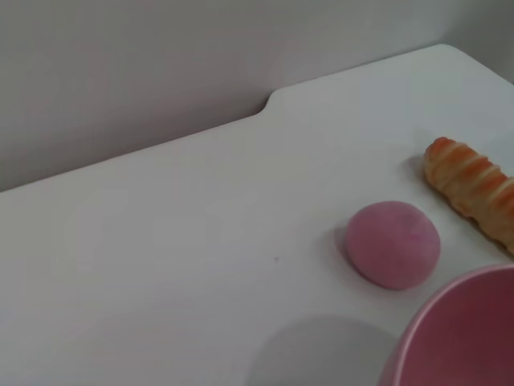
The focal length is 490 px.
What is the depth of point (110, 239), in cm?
31.5
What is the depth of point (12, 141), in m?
0.328
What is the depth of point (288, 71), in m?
0.498
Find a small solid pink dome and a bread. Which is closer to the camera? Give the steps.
Small solid pink dome: pixel (393, 243), depth: about 32.9 cm
Bread: pixel (479, 190), depth: about 41.1 cm
Depths: 32.9 < 41.1
Closer to the camera: small solid pink dome
